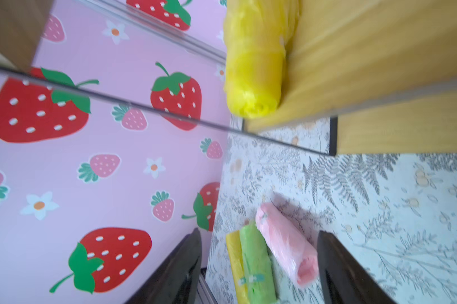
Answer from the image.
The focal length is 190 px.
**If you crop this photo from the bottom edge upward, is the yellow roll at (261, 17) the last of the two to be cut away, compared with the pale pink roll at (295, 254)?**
yes

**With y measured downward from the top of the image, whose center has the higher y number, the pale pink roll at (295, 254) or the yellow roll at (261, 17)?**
the pale pink roll

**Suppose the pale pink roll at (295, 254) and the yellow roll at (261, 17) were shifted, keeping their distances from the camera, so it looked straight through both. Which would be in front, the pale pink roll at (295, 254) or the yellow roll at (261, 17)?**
the yellow roll

